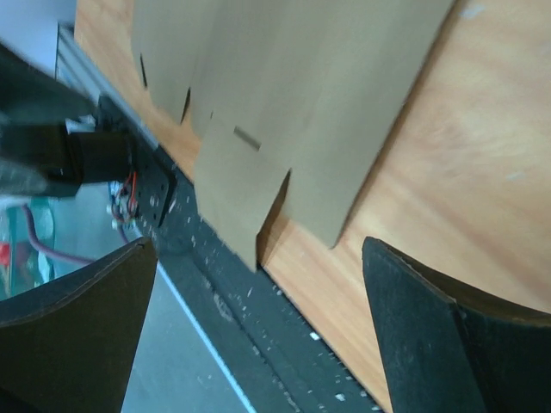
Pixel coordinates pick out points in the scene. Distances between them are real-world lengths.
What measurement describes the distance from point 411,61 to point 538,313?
154 millimetres

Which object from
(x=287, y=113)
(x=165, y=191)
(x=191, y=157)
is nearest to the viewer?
(x=287, y=113)

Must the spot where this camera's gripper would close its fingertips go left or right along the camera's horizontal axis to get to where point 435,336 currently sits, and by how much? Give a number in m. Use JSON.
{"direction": "right", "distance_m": 0.050}

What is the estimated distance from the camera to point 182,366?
41.8 cm

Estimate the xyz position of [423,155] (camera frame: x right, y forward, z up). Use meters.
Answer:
(0.078, 0.199, 0.027)

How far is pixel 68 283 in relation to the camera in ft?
0.309

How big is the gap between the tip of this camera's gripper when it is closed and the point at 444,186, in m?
0.112

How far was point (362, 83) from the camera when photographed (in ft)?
0.712

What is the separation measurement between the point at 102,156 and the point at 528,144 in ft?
1.229

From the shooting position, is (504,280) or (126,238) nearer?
(504,280)

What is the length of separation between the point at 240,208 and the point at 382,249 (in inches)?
7.36

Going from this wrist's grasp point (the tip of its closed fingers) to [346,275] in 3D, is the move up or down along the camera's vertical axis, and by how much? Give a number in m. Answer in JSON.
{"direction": "down", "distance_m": 0.028}

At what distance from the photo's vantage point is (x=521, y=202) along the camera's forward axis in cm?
17.0

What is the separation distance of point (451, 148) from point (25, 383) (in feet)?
0.629

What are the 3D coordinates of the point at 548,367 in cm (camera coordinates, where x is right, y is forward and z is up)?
(4.0, 5.5, -2.3)

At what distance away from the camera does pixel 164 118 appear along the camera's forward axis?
38.4 cm

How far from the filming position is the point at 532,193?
0.547 ft

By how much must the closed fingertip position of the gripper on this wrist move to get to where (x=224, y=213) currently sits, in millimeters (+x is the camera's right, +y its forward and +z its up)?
(-32, 171, 11)

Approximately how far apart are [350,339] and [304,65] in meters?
0.184

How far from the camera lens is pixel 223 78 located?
306 mm

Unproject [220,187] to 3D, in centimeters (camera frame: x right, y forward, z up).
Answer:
(-4.8, 31.9, 1.7)

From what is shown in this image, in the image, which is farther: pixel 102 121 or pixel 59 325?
pixel 102 121

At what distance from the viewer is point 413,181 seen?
204 mm

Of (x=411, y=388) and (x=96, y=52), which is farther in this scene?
(x=96, y=52)

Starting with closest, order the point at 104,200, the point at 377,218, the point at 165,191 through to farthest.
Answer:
the point at 377,218 → the point at 165,191 → the point at 104,200

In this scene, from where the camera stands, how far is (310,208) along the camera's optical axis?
25.8 cm

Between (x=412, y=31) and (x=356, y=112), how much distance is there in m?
0.051
